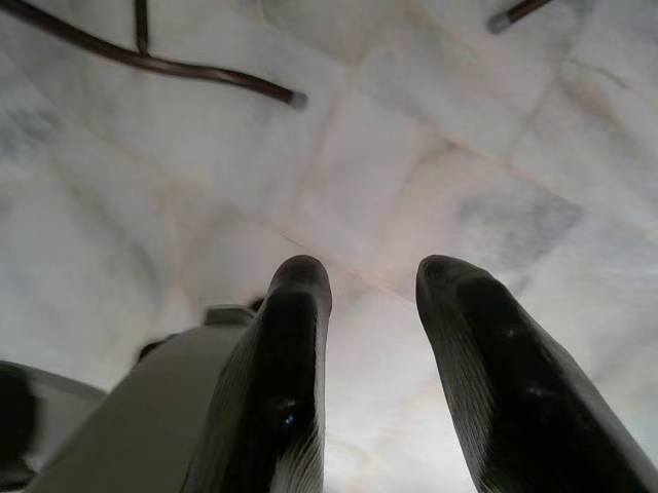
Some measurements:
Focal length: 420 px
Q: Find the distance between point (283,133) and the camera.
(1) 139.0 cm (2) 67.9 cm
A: 2
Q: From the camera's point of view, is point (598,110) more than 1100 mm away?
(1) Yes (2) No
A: 2
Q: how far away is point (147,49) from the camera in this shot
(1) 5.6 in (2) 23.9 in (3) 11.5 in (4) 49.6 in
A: 2
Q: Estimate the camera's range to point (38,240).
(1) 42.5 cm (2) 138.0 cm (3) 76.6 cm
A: 3
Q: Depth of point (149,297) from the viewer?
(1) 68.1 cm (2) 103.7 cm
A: 1
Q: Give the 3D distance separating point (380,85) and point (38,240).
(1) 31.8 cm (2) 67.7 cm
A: 2
